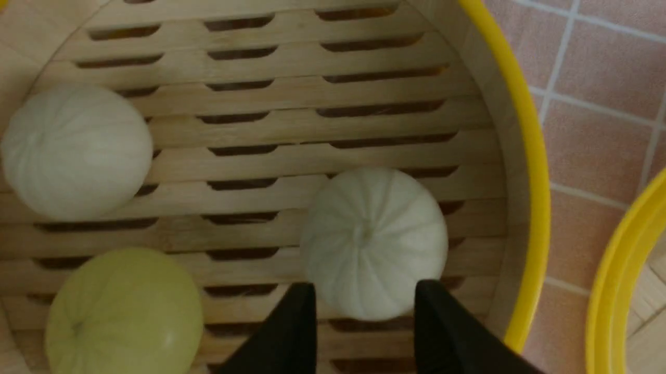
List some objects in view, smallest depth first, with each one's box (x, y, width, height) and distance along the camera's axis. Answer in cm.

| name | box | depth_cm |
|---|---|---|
| yellow round lid | [586, 171, 80, 203] | 18.8 |
| bamboo steamer basket | [0, 0, 549, 374] | 20.2 |

